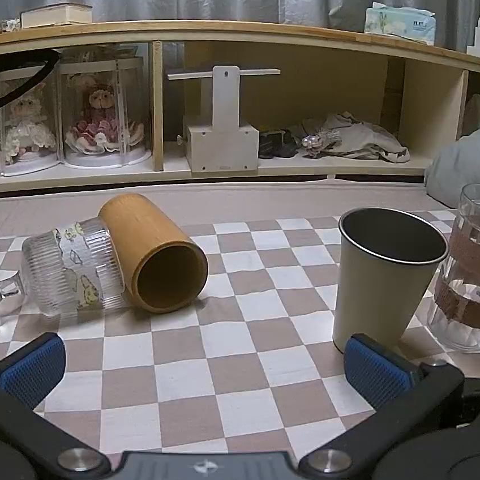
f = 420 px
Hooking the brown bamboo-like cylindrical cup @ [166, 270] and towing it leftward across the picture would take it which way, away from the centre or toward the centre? away from the centre
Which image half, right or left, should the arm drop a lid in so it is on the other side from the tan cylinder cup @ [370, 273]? left
